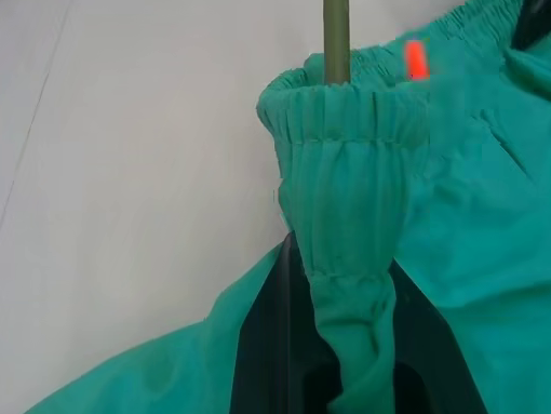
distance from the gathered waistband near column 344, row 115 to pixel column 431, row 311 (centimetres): 3.1
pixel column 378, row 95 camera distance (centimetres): 6.0
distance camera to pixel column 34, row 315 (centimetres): 23.8
